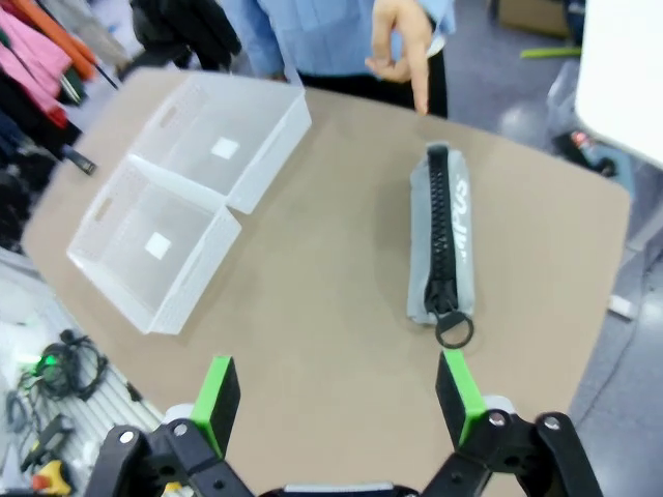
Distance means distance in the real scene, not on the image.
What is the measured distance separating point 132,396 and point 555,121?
6.028 ft

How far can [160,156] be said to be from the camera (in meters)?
0.668

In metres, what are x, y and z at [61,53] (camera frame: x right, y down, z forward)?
(-1.319, -0.987, 1.297)

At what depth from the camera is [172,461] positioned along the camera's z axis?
0.094 m

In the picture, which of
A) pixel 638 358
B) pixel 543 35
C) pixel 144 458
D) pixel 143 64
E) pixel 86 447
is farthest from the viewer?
pixel 143 64

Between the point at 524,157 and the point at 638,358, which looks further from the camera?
the point at 638,358

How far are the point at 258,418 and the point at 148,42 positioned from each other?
99.53 inches

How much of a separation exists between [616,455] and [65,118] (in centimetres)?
290.5

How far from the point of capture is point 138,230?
629 millimetres

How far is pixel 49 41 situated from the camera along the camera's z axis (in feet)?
4.034

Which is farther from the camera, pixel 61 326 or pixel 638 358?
pixel 638 358

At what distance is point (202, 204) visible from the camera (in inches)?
22.65

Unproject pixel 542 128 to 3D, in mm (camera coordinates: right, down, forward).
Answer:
(952, -574, 1456)

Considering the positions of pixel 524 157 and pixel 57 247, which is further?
pixel 57 247

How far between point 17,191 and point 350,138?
9.703 feet

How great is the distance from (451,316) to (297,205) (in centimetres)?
28.5

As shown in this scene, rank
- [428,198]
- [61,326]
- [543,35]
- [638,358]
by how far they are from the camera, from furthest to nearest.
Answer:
[543,35] → [638,358] → [61,326] → [428,198]

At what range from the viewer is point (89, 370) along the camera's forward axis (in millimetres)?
723

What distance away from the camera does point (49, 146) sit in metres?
1.556

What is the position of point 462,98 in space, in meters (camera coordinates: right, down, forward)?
(0.627, -0.754, 1.633)

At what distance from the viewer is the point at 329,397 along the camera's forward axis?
17.25 inches

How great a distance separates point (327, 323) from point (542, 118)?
1.576m

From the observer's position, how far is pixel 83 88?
1508 mm
